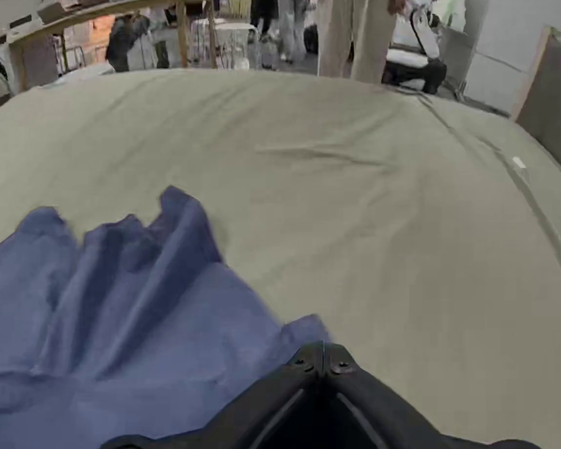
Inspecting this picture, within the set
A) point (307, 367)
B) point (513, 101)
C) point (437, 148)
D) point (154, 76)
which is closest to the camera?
point (307, 367)

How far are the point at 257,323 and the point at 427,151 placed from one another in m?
0.41

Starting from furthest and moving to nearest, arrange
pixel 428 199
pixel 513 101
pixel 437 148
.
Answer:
1. pixel 513 101
2. pixel 437 148
3. pixel 428 199

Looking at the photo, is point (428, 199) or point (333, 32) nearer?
point (428, 199)

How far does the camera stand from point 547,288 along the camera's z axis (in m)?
0.23

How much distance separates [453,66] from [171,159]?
3227 mm

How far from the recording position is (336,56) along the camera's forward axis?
3.641 ft

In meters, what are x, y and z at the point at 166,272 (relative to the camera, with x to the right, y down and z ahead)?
(-0.099, 0.041, 0.229)

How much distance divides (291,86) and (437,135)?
36.2cm

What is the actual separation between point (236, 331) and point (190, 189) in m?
0.19

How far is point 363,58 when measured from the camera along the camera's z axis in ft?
3.37

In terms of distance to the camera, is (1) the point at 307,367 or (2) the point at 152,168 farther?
(2) the point at 152,168

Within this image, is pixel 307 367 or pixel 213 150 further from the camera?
pixel 213 150

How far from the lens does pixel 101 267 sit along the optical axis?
234 millimetres

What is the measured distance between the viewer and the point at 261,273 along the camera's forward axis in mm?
252

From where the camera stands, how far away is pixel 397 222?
0.993ft

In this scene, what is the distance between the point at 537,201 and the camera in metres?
0.34

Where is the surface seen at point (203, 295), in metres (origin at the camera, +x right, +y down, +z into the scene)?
(-0.067, 0.059, 0.227)

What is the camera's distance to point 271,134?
44.1 cm

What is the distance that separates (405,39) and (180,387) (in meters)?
3.05

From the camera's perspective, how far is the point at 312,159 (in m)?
0.39

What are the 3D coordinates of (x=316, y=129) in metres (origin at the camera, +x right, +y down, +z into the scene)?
(0.059, -0.163, 0.459)

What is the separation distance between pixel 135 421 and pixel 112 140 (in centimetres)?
43.6
